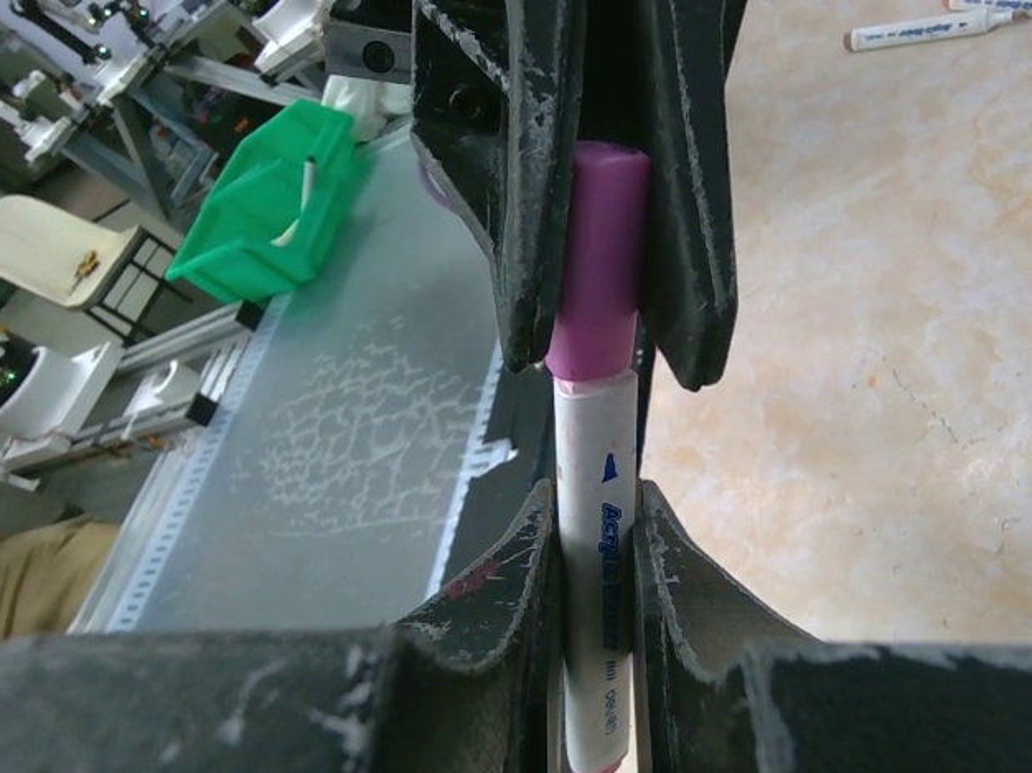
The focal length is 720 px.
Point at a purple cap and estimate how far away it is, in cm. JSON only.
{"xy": [595, 320], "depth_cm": 9.4}
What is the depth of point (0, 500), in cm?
284.7
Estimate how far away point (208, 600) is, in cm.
54.7
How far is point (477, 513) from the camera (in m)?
0.43
